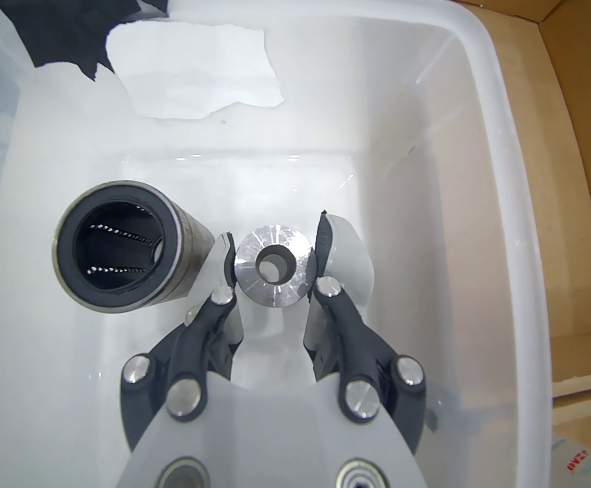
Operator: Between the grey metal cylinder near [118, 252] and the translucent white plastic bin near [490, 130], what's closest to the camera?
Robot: the translucent white plastic bin
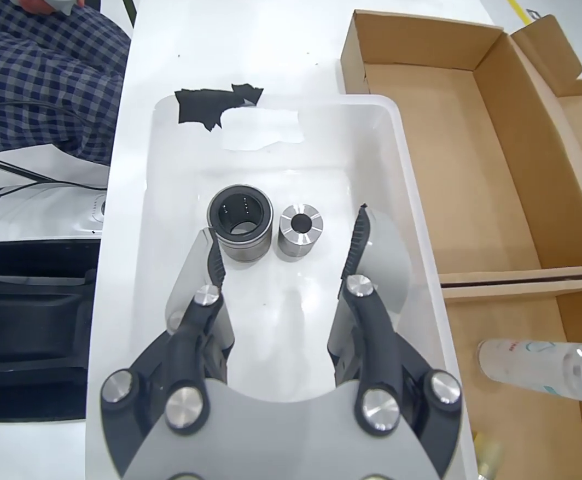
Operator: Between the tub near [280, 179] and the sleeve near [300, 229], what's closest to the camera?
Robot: the sleeve
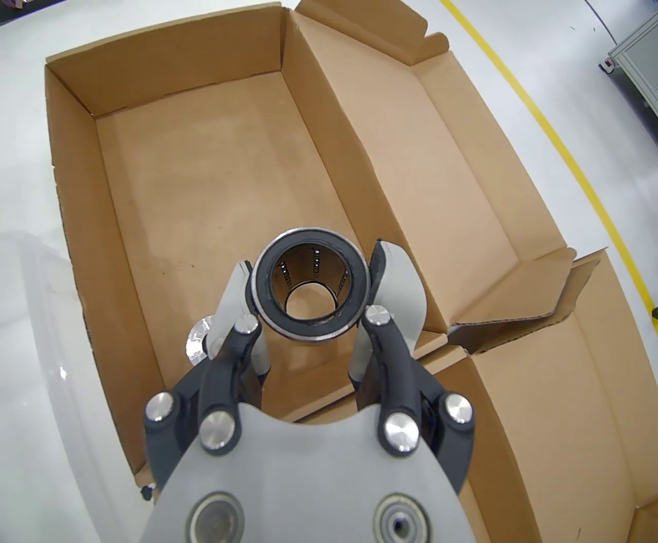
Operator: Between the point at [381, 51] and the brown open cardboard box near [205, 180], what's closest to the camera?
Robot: the brown open cardboard box near [205, 180]
